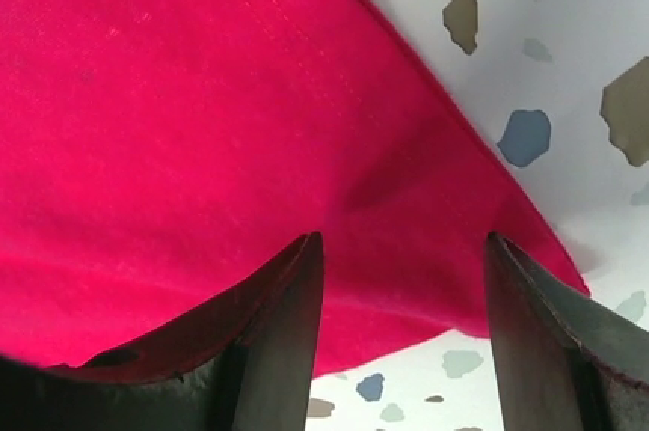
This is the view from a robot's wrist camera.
Operator: For alignment with the red cloth near [159, 89], is a rightward move of the end effector required?
Robot: no
Operator: Tell me how much farther the gripper must advance to line up with the red cloth near [159, 89]. Tell me briefly.
Robot: 2.8 cm ahead.
